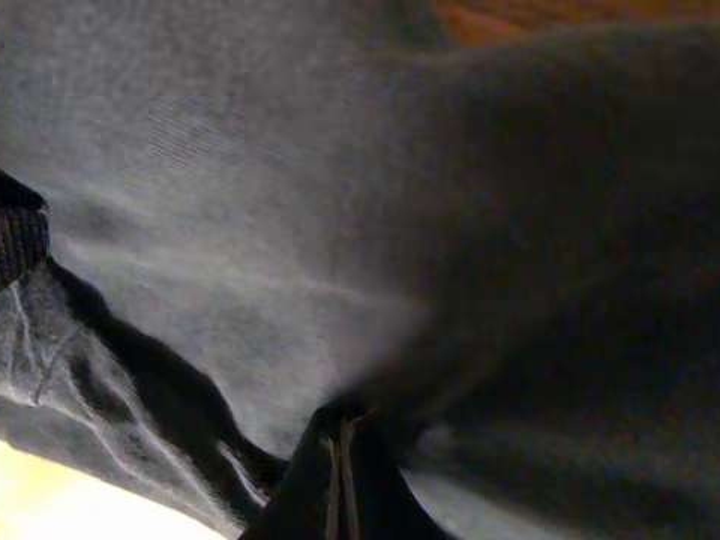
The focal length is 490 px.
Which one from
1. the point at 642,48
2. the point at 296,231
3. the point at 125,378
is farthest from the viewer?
the point at 125,378

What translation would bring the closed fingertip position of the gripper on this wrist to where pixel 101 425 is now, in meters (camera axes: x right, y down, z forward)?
(-0.050, -0.002, 0.005)

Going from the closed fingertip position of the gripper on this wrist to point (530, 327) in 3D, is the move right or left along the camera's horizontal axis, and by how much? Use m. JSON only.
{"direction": "right", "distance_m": 0.029}

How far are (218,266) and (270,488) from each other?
0.168 feet

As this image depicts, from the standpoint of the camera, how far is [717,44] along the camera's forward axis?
0.158 feet

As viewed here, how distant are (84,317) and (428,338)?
2.93 inches

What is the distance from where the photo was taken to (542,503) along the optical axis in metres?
0.080

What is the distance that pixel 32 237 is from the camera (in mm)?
96

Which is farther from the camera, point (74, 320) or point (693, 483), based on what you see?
point (74, 320)

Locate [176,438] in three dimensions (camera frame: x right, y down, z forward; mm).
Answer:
(-37, 34, 97)

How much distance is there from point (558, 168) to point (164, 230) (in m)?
0.060

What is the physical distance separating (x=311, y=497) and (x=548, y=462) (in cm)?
3.7

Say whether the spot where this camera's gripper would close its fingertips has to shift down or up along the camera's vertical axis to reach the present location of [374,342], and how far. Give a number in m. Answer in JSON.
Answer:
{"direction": "up", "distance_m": 0.023}

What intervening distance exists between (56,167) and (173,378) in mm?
47

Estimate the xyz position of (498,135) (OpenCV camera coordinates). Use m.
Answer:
(0.016, -0.016, 0.057)

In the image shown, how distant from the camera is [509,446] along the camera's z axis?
76 mm

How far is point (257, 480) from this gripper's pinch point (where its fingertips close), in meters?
0.020

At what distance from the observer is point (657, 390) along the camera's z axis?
2.56 inches

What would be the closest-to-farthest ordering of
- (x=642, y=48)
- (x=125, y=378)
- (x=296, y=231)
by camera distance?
(x=642, y=48) < (x=296, y=231) < (x=125, y=378)

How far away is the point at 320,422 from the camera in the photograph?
0.287 feet

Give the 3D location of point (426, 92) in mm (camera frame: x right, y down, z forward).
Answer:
(8, -21, 57)

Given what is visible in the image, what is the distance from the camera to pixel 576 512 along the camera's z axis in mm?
79

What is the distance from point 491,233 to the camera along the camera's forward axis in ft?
0.208

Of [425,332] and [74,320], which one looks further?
[74,320]

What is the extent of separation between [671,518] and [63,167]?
113 mm

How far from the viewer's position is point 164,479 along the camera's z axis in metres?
0.103
